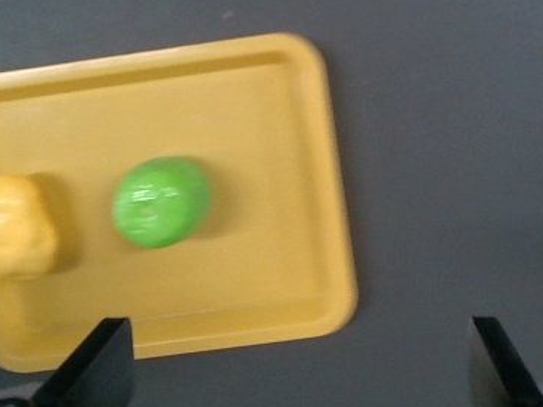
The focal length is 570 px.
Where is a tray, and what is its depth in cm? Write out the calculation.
Position in the image: (261, 275)
Opposite edges: (122, 56), (164, 354)
Size in pixels = sqrt((164 - 122)^2 + (354 - 56)^2) = 301 px
Physical size: about 25.8 cm
Depth = focal length * physical size / size in pixels = 570 * 25.8 / 301 = 48.9 cm
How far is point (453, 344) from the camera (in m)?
0.528
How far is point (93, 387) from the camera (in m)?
0.126
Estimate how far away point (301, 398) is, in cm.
53.3
